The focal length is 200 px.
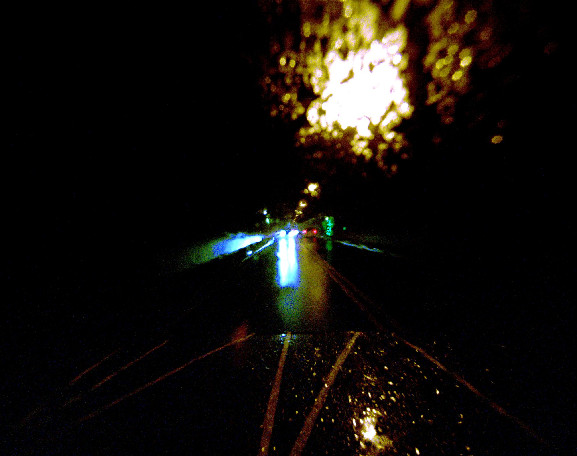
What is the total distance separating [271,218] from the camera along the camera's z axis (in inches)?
1562

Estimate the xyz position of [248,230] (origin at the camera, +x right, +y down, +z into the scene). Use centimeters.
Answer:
(-367, 1, 1819)

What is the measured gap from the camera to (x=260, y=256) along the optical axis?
1257cm

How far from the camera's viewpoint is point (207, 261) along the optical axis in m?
8.70

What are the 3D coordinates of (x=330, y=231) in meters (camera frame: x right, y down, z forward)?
(6.85, 0.17, 34.35)

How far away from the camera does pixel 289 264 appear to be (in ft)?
31.6

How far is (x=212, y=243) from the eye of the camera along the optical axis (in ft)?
31.8

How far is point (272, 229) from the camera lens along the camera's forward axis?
42638mm

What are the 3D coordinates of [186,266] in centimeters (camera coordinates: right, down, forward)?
(-356, 125, 699)

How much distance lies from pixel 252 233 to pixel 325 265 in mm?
12762

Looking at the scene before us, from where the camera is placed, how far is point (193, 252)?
25.6 feet

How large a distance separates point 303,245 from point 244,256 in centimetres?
978

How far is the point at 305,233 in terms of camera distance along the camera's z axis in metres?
32.5

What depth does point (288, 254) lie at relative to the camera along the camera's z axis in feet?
43.2
